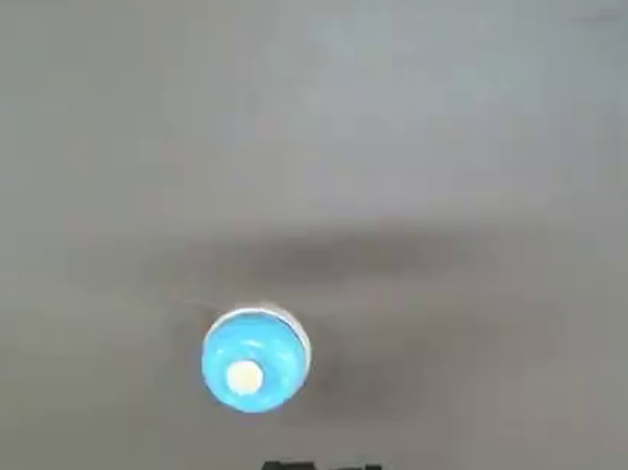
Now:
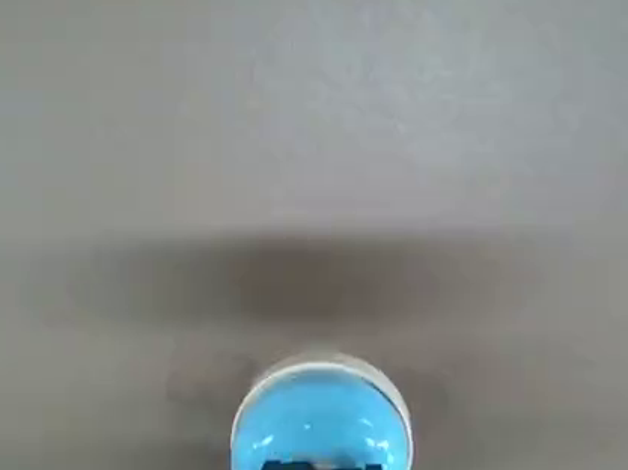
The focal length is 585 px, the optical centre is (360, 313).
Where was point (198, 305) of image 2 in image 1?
[181, 277]
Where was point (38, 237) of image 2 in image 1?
[89, 239]
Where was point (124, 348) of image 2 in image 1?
[140, 303]
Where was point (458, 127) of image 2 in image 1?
[324, 172]
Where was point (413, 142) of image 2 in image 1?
[299, 181]
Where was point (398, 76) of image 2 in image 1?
[288, 144]
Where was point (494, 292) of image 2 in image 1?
[352, 266]
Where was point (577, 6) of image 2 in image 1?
[387, 103]
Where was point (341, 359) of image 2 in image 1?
[264, 306]
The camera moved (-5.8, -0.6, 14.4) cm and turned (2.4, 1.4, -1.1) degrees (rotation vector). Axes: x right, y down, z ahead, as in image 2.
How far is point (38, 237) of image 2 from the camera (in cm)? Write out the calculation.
Match in image 1: (89, 239)
Lens distortion: small
Without the rotation = (89, 239) rotated by (-2.4, -1.4, 1.1) degrees = (74, 258)
Disparity in x = 74 - 38 = 36 px
Pixels from centre = 74 - 360 = -286 px
Depth = (focal length × move right - pixels from centre × move ahead) / disparity = (585 × (-5.8) - (-286) × 14.4) / 36 = (-3393 - (-4118.4)) / 36 = 725.4 / 36 = 20.1 cm
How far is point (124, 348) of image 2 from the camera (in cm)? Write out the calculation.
Match in image 1: (140, 303)
Lens distortion: small
Without the rotation = (140, 303) rotated by (-2.4, -1.4, 1.1) degrees = (124, 323)
Disparity in y = 323 - 348 = -25 px
Pixels from centre = 323 - 313 = 10 px
Depth = (focal length × move down - pixels from centre × move ahead) / disparity = (585 × (-0.6) - 10 × 14.4) / (-25) = (-351 - 144) / (-25) = -495 / (-25) = 19.8 cm
